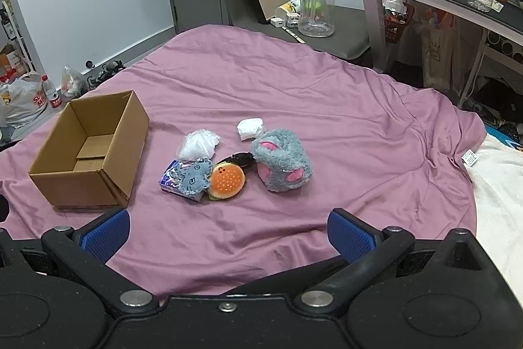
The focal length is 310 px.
> To get to the empty open cardboard box located at [91, 152] in this view, which way must the white wad slide, left or right?
left
> If the robot picked up the empty open cardboard box located at [91, 152], which horizontal direction would it need to carry it to reach the grey plush paw?
right
> quick one: does the grey plush paw move right or left to get to the small grey-blue plush located at [195, 178]?
left
> Would a person carrying the empty open cardboard box located at [91, 152] over to the orange burger plush located at [228, 182] have to move it toward the right or the left side of the photo?
right
> Does the grey plush paw come in wider than 39 millimetres?
Yes.
> which way does the white wad move in the image to get to the orange burger plush located at [228, 182], up or down?
down
